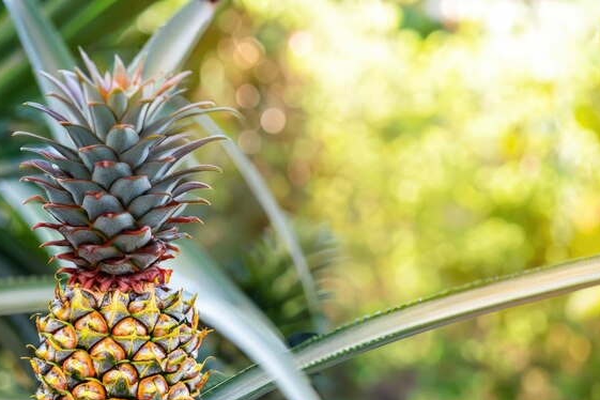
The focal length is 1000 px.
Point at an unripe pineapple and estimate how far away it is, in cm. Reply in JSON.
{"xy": [116, 265], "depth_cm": 66.0}
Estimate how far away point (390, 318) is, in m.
0.677
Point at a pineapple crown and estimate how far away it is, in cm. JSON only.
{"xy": [117, 172], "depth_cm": 64.8}
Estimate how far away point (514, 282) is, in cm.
67.5
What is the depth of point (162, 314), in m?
0.665
